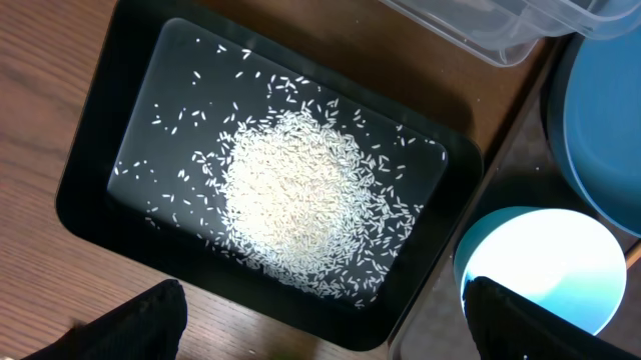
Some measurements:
- sideways move needed to align with the shallow black rectangular tray at (92, 215)?
- 184 millimeters left
- Tell me the distance between the camera and the shallow black rectangular tray at (92, 215).
- 258 millimeters
